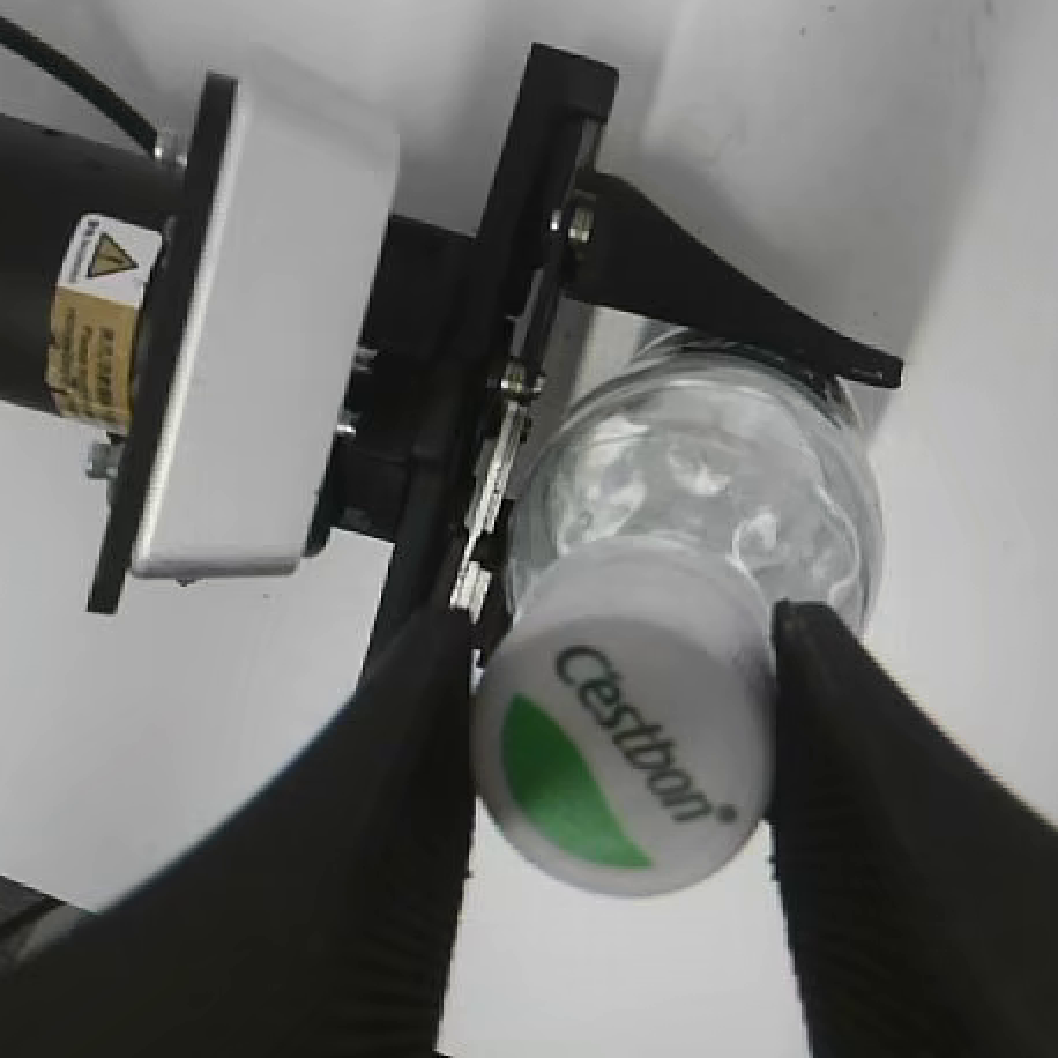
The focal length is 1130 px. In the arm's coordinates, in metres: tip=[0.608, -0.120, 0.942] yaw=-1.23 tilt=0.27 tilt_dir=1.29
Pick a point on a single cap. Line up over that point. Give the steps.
Single cap: pixel (622, 742)
Spot straight below the gripper: (627, 698)
Error right in the picture: about 0.001 m
Error up in the picture: about -0.001 m
Picture right, in the arm's axes = (cos(yaw), sin(yaw)) = (cos(-1.23), sin(-1.23)) = (0.334, -0.942)
Picture up, in the arm's axes = (-sin(yaw), cos(yaw)) = (0.942, 0.334)
Move = error right * picture right + error up * picture up = 0.001 * (0.334, -0.942) + (-0.001) * (0.942, 0.334) = (-0.001, -0.001) m
Goal = tip + move = (0.608, -0.120) + (-0.001, -0.001) = (0.607, -0.121) m
Length of the move = sqrt((-0.001)^2 + (-0.001)^2) = 0.001 m
Lined up before the move (within 0.02 m)? 0.001 < 0.02, so yes
